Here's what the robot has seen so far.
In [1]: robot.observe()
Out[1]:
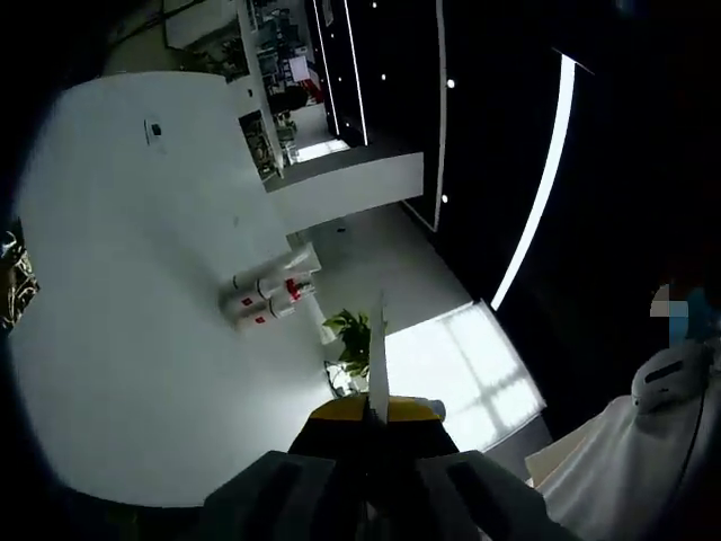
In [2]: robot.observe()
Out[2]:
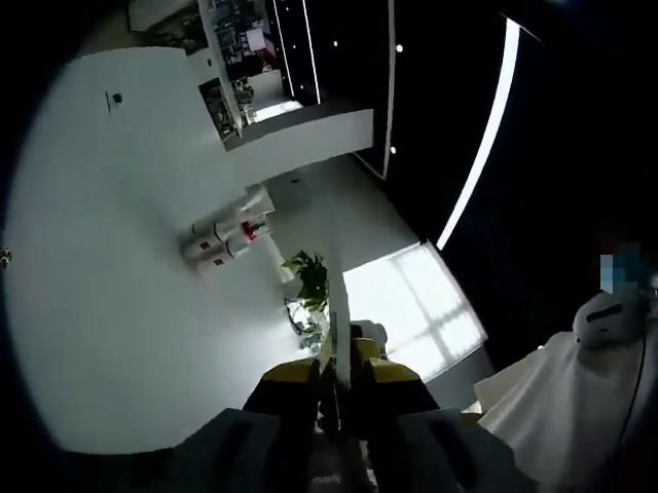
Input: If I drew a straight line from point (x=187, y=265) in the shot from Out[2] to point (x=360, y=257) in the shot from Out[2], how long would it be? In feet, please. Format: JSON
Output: {"estimate_ft": 8.7}
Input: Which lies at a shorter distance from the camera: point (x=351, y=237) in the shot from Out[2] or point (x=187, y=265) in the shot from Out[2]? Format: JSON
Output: {"estimate": "point (x=187, y=265) in the shot from Out[2]"}
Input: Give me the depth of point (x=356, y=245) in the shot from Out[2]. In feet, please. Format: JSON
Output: {"estimate_ft": 9.8}
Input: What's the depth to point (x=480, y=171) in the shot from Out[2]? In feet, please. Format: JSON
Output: {"estimate_ft": 4.8}
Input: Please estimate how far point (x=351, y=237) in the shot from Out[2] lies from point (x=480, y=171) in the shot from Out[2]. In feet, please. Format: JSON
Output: {"estimate_ft": 6.4}
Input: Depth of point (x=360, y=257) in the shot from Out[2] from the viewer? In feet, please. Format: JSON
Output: {"estimate_ft": 9.6}
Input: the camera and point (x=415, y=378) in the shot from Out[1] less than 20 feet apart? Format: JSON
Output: {"estimate": true}
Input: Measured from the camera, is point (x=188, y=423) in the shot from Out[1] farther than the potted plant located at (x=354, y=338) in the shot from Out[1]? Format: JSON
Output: {"estimate": false}
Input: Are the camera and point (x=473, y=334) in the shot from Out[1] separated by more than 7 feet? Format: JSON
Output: {"estimate": true}
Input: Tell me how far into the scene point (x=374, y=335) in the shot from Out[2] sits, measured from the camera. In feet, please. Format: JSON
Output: {"estimate_ft": 0.8}
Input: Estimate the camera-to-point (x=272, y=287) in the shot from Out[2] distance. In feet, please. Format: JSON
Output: {"estimate_ft": 3.2}
